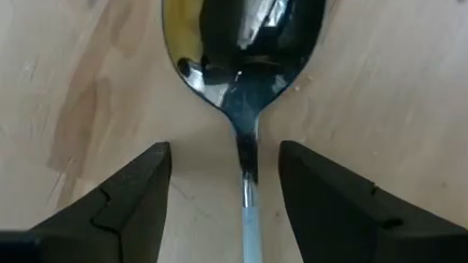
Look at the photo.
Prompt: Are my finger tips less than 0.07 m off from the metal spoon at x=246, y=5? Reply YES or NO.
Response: YES

